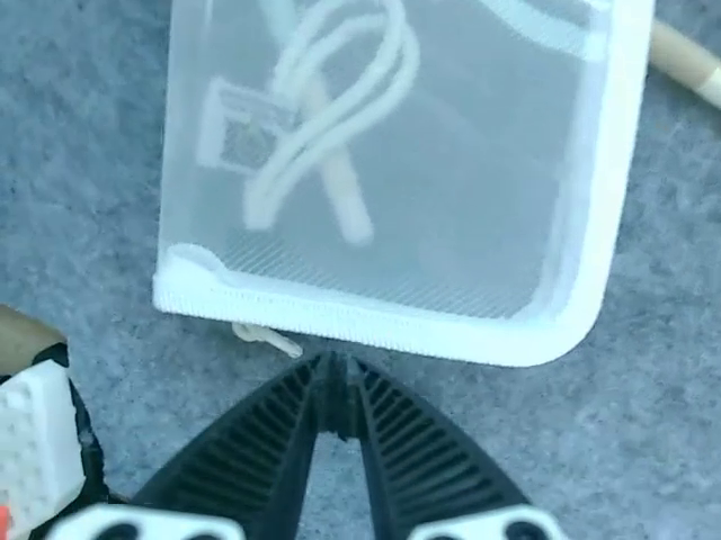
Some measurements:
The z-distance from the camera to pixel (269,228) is 19 cm.
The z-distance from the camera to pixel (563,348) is 14 cm.
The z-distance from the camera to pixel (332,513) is 20 cm.
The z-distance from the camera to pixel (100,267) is 20 cm.
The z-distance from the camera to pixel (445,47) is 17 cm.
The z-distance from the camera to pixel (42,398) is 19 cm.
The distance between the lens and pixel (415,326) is 15 cm.
